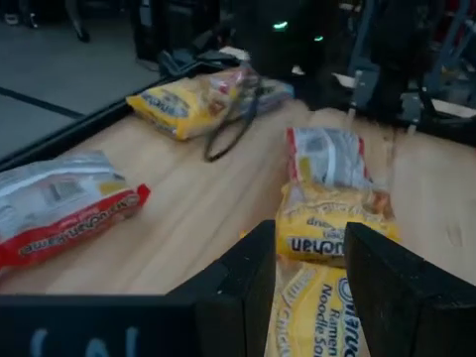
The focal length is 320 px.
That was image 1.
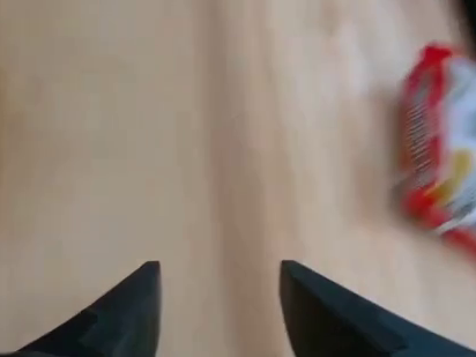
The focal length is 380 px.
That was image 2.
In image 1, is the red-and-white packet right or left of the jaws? left
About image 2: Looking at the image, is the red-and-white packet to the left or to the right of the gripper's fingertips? right
